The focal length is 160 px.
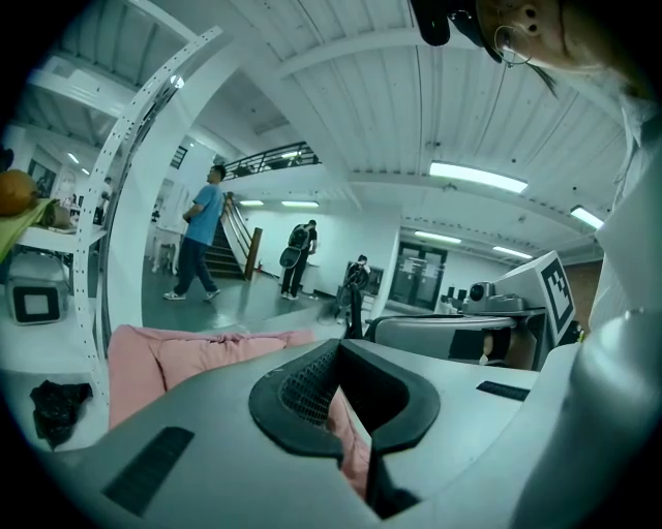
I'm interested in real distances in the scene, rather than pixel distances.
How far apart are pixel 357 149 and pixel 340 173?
0.52 metres

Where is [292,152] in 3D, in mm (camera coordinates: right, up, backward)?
(-1112, 2840, -3406)

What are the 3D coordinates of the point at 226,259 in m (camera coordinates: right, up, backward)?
(-2.571, 0.090, -3.218)

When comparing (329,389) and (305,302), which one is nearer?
(329,389)

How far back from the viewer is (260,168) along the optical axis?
3851 mm

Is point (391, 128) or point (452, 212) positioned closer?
point (391, 128)

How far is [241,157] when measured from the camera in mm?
4240

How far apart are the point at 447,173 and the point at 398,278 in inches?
146.15

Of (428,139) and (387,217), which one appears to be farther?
(387,217)

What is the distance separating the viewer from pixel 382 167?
7.654 feet

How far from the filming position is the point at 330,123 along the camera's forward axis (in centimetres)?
163.0

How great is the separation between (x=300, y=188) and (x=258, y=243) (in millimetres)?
1736

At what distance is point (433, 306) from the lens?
4.27 meters

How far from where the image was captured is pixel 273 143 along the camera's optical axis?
11.414 feet

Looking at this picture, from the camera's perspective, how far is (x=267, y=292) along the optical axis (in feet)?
9.47

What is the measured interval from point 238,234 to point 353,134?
3.63 metres

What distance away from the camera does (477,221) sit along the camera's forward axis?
2.80 m

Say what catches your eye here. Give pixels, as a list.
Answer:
- pink chair (175, 355)
